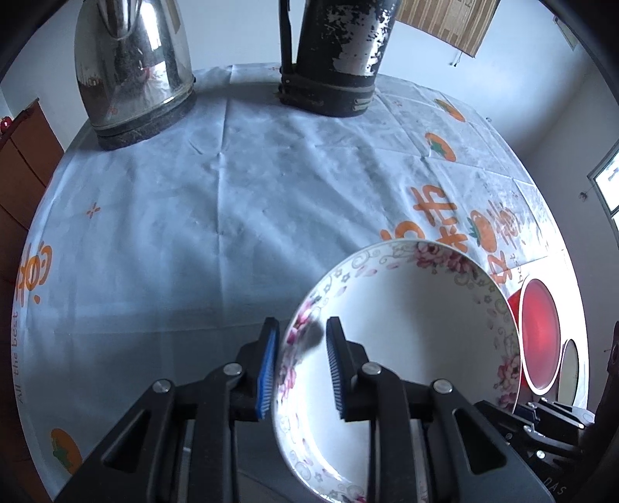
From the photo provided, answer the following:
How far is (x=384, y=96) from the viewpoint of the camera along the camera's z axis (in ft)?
1.053

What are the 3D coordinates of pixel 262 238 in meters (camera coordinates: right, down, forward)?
(-0.031, -0.020, 0.177)

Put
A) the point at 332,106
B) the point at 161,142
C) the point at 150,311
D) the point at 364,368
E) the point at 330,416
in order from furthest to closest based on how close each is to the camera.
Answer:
the point at 332,106
the point at 161,142
the point at 150,311
the point at 330,416
the point at 364,368

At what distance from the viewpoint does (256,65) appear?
32.1cm

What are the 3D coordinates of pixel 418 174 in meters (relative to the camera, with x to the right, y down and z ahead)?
(0.134, -0.105, 0.238)

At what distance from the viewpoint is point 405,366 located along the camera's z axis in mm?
150

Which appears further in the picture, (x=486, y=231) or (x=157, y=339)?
(x=486, y=231)

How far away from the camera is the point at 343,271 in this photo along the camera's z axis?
132 millimetres

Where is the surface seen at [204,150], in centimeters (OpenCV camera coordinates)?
(-10.2, -11.8, 20.9)

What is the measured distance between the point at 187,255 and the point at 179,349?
0.069 meters

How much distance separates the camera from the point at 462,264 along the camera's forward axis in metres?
0.146

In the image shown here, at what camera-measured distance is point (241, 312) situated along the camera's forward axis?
154mm

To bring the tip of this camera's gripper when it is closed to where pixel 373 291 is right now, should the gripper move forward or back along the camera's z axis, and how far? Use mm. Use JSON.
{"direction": "forward", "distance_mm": 21}

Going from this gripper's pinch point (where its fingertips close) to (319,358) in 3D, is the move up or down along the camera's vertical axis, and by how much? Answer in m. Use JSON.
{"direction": "down", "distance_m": 0.020}

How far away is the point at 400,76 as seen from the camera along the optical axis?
15.38 inches

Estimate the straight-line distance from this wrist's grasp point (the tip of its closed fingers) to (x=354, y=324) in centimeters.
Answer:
3.8

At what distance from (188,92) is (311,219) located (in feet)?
0.818

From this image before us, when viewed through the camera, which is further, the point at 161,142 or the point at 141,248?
the point at 161,142

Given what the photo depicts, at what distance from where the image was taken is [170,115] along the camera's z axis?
215 millimetres

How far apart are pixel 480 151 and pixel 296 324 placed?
1.507 ft

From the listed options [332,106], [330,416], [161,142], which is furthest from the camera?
[332,106]

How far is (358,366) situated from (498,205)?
341 mm

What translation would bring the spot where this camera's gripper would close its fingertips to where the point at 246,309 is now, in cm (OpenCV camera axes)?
(-3.8, -0.4, 2.5)

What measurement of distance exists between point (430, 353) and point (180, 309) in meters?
0.187

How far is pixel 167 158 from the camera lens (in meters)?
0.201

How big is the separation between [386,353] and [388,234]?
100mm

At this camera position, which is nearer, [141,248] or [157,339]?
[157,339]
